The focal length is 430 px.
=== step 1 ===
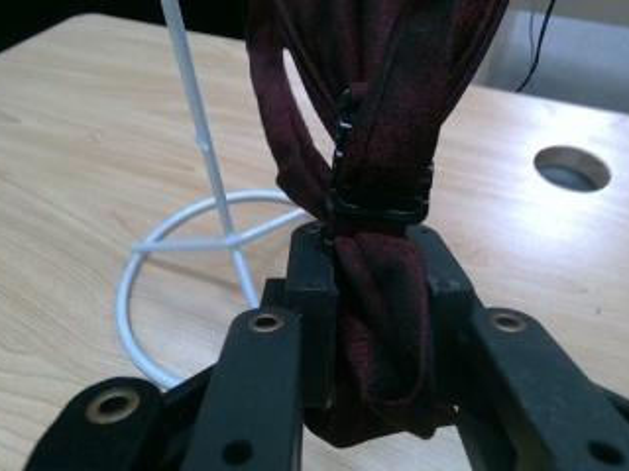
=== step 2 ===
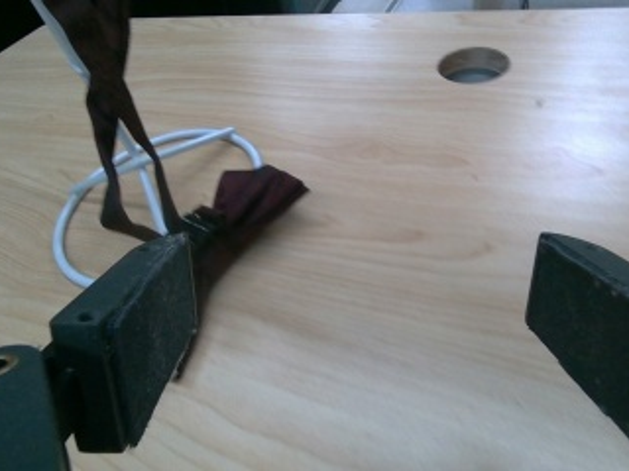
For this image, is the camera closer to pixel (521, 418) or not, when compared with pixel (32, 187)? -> yes
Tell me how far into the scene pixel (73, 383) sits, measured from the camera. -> 0.065 meters
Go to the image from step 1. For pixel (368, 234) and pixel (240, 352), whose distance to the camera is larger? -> pixel (368, 234)
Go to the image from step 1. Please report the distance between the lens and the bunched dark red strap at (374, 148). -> 0.083 meters
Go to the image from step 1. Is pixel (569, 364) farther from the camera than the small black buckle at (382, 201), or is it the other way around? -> the small black buckle at (382, 201)
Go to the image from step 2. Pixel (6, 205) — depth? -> 0.310 meters
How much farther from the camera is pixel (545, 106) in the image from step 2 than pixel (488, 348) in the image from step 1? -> 0.193 meters
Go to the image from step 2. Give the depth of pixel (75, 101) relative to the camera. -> 0.396 meters
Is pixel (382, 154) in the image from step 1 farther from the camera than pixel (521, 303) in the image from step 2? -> no
